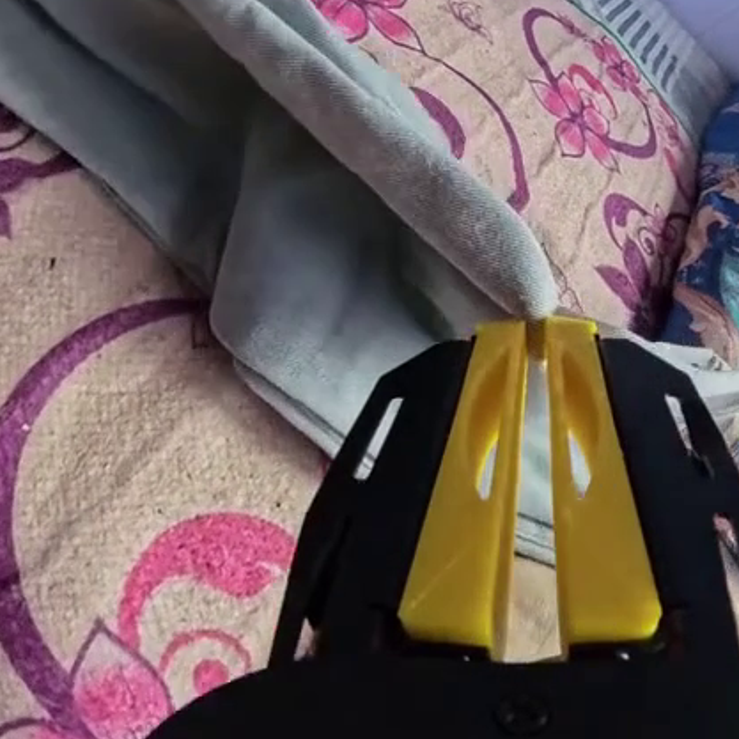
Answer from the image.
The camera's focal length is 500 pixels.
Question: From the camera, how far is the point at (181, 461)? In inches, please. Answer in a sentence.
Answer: The point at (181, 461) sits about 9 inches away.

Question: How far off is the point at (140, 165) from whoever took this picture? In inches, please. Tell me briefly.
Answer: Around 10 inches.

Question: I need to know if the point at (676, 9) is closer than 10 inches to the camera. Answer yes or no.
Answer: no

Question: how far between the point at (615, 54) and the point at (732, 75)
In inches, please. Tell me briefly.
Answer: Around 28 inches.

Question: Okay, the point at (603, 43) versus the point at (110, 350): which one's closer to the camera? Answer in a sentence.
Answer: The point at (110, 350) is in front.

